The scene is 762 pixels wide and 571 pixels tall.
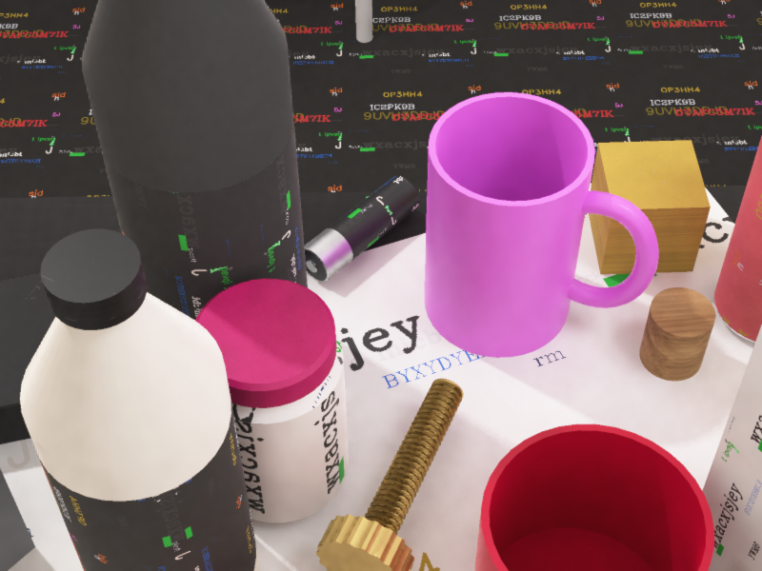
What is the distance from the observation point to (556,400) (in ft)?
1.914

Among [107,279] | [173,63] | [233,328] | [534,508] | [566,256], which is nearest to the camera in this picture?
[107,279]

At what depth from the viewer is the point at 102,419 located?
0.393 m

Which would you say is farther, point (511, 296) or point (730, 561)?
point (511, 296)

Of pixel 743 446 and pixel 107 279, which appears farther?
pixel 743 446

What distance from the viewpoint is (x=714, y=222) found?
0.657 m

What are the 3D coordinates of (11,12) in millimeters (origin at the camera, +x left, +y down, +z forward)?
(651, -481, 2194)

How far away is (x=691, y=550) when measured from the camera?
1.547 feet

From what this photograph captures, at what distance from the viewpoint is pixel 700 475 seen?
0.556 m

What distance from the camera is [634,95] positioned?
2036 mm

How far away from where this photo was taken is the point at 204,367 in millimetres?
412

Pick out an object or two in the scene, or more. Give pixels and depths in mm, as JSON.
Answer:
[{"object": "mug", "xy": [516, 246], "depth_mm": 540}, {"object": "bolt", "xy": [394, 494], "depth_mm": 521}]

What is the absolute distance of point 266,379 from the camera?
467mm

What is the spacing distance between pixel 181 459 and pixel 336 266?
0.229 metres

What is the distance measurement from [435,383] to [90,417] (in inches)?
8.09

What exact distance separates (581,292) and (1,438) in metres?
0.277

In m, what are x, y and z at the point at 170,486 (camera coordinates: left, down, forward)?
(0.070, 0.067, 0.416)

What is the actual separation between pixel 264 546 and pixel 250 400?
0.308 ft
